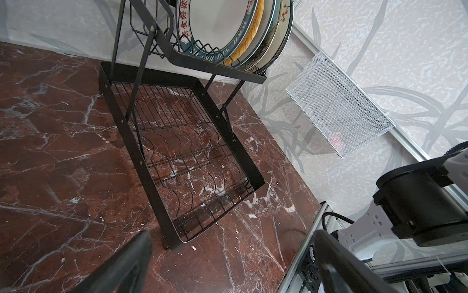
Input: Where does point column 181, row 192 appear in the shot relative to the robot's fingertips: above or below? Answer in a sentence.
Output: Point column 181, row 192 appears above the robot's fingertips in the shot.
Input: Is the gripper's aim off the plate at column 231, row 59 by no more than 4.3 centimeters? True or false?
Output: False
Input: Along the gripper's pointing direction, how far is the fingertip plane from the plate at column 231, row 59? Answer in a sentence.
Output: Ignoring sideways offset, the plate at column 231, row 59 is ahead of the fingertips along the approach axis by 27.6 centimeters.
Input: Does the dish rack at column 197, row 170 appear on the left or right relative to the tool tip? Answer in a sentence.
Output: Aligning the TCP with the dish rack at column 197, row 170 requires a shift to the left.
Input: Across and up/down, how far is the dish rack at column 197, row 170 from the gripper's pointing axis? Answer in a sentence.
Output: It's 9.5 centimeters left and 16.7 centimeters down in the gripper's frame.
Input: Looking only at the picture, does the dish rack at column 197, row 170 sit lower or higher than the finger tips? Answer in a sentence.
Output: The dish rack at column 197, row 170 is higher in the picture.
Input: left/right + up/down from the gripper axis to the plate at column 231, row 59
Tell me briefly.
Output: The gripper should go 0.2 centimeters left and 8.4 centimeters up.
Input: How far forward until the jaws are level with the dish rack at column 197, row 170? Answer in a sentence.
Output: To be level with the dish rack at column 197, row 170, the gripper must still advance 30.5 centimeters.
